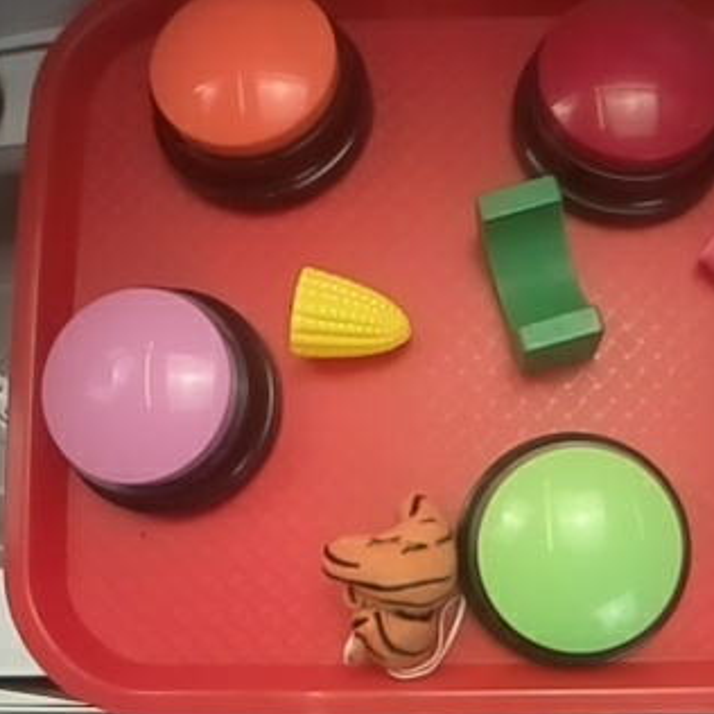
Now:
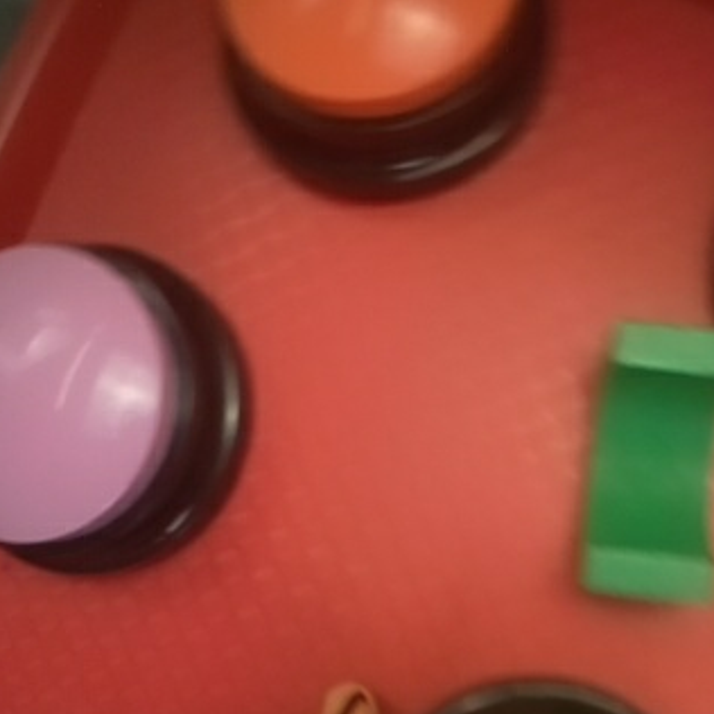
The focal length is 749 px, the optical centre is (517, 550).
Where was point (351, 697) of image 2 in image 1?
[414, 498]
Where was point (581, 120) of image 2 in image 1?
[403, 107]
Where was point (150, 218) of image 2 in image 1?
[153, 271]
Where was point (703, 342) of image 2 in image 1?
[532, 188]
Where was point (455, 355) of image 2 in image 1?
[387, 273]
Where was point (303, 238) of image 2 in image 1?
[260, 243]
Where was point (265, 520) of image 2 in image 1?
[309, 425]
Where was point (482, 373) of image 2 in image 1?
[408, 277]
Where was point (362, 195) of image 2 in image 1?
[288, 201]
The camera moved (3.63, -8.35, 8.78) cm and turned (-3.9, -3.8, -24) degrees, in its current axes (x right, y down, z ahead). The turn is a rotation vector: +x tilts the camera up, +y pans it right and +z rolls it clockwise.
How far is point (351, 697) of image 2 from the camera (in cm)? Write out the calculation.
In image 1: (414, 498)
Lens distortion: small
With the camera's turn undone = (414, 498) rotated by (3.9, 3.8, 24) degrees = (503, 421)
Shift in y = 421 − 697 = -276 px
Pixels from centre = 421 − 550 = -129 px
Depth = (focal length × move down − pixels from centre × move ahead) ÷ shift = (749 × (-8.35) − (-129) × 8.78) ÷ (-276) = (-6254.15 − (-1132.62)) ÷ (-276) = -5121.53 ÷ (-276) = 18.6 cm
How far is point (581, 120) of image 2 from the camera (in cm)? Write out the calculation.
In image 1: (403, 107)
Lens distortion: too large to triangulate
Depth by eye ≈ 19.1 cm
